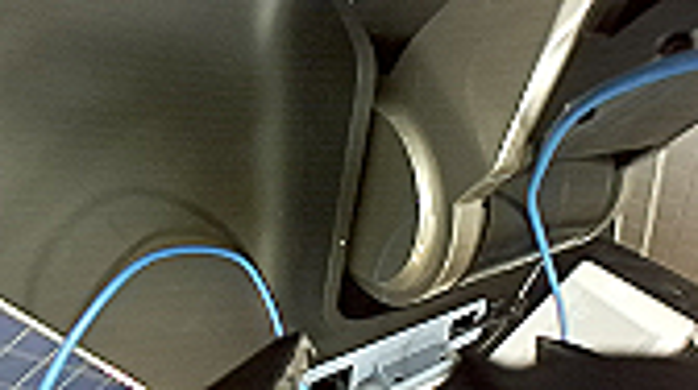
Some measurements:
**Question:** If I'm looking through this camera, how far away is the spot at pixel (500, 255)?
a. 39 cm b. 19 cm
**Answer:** b

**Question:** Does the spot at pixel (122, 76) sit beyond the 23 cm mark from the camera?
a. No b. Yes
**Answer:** a

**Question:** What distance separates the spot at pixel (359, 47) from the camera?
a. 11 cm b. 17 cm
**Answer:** b

